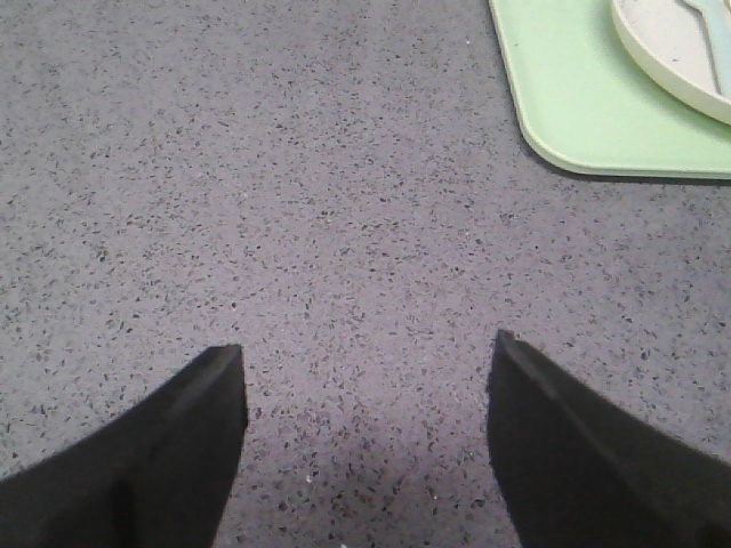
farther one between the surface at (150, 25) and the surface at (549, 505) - The surface at (150, 25)
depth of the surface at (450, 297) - 25.9cm
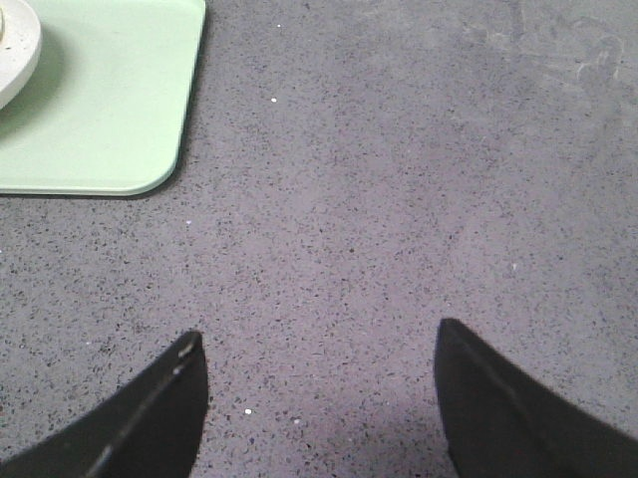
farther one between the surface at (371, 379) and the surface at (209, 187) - The surface at (209, 187)
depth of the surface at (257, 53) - 46.6cm
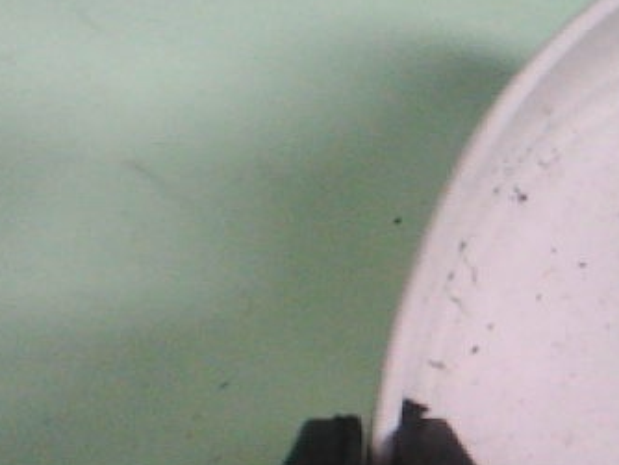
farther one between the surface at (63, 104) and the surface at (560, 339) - The surface at (63, 104)
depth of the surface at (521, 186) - 15.1cm
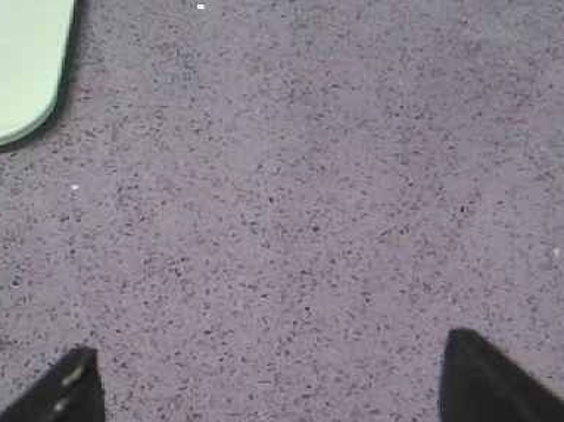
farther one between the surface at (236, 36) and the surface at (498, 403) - The surface at (236, 36)
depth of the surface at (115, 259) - 32.6cm
